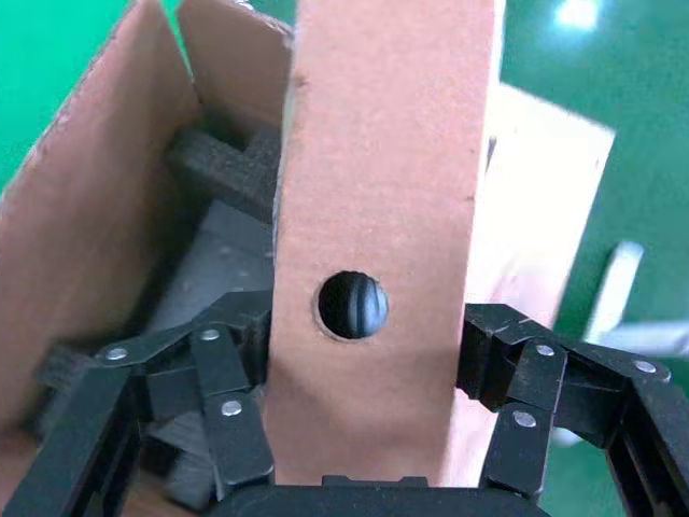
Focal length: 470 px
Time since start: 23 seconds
[request] How far off is the point at (28, 369) from whoever took this picture?
[reply] The camera is 16.5 inches from the point at (28, 369).
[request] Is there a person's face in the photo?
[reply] No, there isn't.
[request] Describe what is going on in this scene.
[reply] A black two-fingered gripper is holding a brown cardboard piece with a round hole in it. Behind it is an open cardboard box with dark foam-like pieces inside, and the surface around it is green.
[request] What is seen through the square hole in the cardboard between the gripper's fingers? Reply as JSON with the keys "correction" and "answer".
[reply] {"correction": "The hole is round, not square.", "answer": "Something dark with a lighter grey-blue part on one side"}
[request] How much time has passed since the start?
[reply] 23 seconds have passed since the start.
